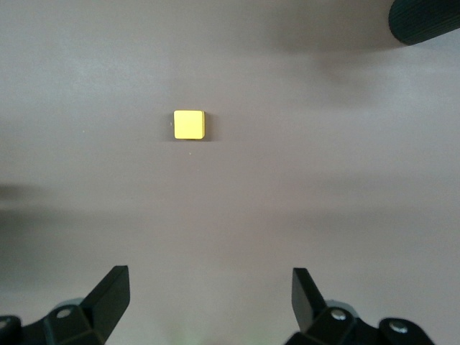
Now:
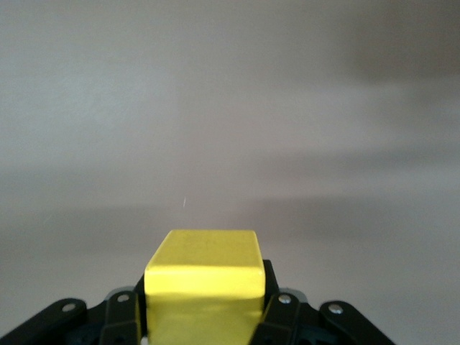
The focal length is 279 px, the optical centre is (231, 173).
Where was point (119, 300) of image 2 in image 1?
on the gripper
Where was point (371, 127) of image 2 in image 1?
[289, 82]
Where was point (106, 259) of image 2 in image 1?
[119, 161]
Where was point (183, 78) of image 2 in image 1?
[172, 45]
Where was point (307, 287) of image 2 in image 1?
[248, 186]
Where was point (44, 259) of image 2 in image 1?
[79, 159]
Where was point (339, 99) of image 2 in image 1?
[269, 63]
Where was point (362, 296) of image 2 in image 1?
[284, 195]
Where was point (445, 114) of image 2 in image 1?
[335, 76]
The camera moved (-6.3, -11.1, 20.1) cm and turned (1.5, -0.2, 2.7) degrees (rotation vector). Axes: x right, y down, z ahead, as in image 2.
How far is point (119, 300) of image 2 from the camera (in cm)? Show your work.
Same point in image 1: it moves with the camera, so can't triangulate
Depth ≈ 11.4 cm
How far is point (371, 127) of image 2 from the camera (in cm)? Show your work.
Same point in image 1: (289, 82)
Lens distortion: small
With the camera's turn undone = (289, 82) rotated by (-1.5, 0.2, -2.7) degrees = (285, 87)
Parallax in x = 285 - 371 = -86 px
Pixels from centre = 285 - 231 = 54 px
Depth = (focal length × move right - pixels from centre × move ahead) / parallax = (279 × (-6.3) - 54 × 20.1) / (-86) = (-1757.7 - 1085.4) / (-86) = -2843.1 / (-86) = 33.1 cm
